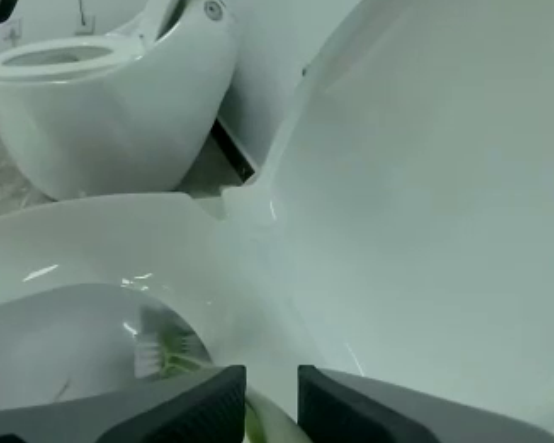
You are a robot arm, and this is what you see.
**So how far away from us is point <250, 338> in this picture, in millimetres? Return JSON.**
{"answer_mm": 205}

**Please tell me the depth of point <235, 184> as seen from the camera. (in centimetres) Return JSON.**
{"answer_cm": 99.7}

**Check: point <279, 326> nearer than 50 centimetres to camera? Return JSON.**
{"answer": true}

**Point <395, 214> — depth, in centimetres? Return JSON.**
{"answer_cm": 19.4}

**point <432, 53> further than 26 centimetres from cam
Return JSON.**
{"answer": false}

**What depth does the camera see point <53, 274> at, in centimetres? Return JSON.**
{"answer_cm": 18.1}

